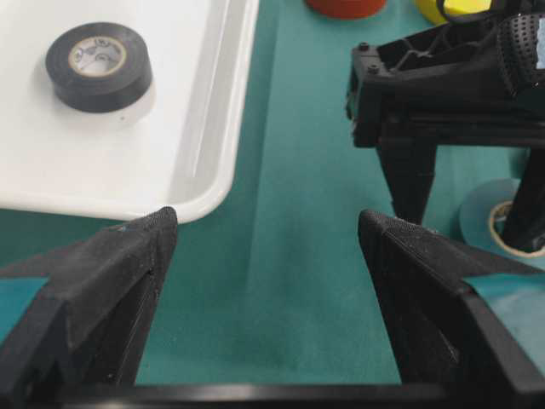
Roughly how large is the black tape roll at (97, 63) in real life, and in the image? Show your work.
True size ≈ 6.3 cm
Edge pixels: (52, 79), (148, 55)
Size in the image = √((148 − 52)² + (79 − 55)²) = 99 px
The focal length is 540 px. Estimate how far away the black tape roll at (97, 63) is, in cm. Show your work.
Depth = focal length × true size ÷ size in the image = 540 × 6.3 ÷ 99 = 34.4 cm
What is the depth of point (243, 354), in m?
0.284
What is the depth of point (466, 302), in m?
0.093
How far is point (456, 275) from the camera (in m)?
0.103
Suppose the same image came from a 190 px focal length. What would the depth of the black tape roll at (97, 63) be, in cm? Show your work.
Depth = focal length × true size ÷ size in the image = 190 × 6.3 ÷ 99 = 12.1 cm
